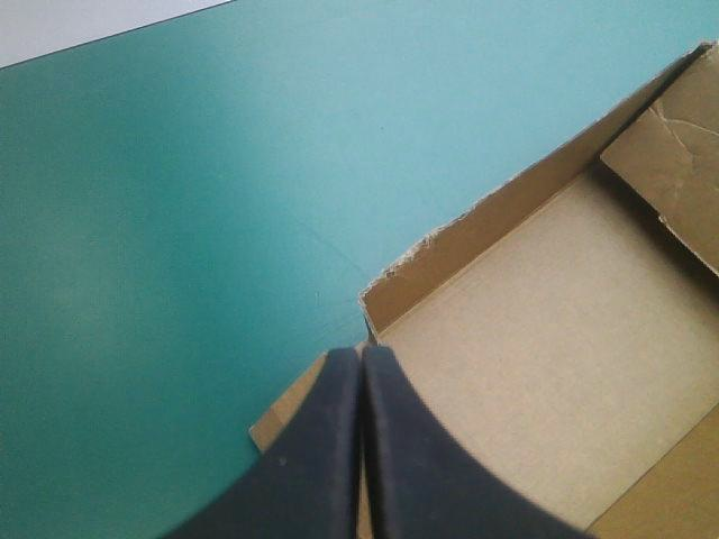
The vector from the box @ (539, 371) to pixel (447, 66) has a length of 0.250 m.
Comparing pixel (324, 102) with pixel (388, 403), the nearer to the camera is pixel (388, 403).
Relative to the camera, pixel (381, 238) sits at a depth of 0.408 m.
